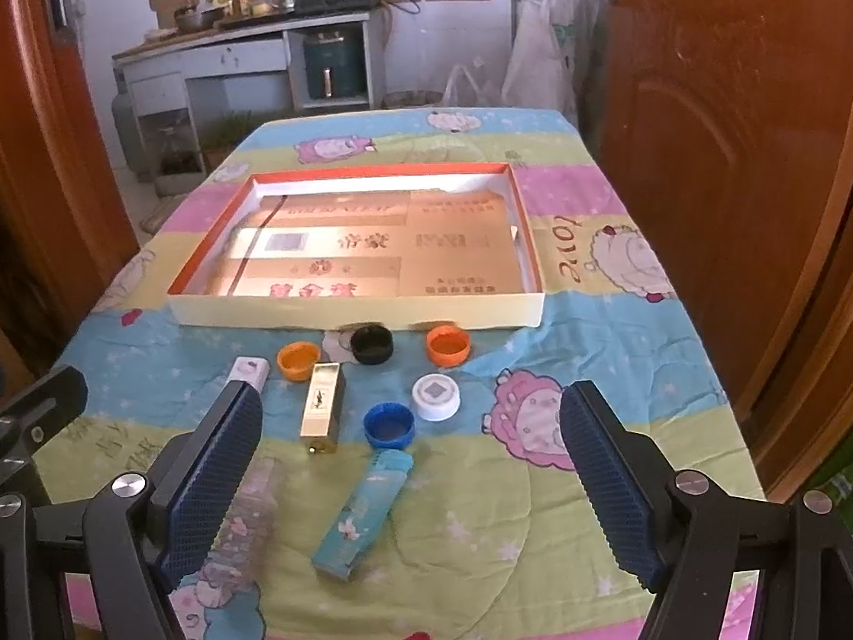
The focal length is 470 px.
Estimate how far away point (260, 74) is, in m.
2.033
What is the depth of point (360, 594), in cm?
19.2
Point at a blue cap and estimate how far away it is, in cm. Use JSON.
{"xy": [391, 422], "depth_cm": 27.9}
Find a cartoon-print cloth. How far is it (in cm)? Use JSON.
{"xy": [489, 594], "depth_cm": 18.9}
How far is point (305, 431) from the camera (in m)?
0.262
